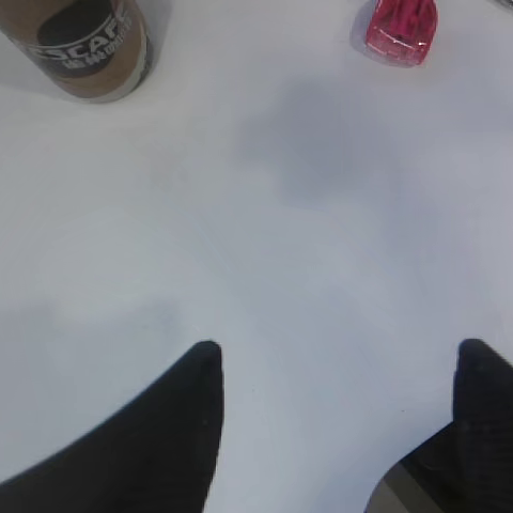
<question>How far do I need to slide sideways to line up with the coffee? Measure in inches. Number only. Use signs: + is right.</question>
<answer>-4.3</answer>
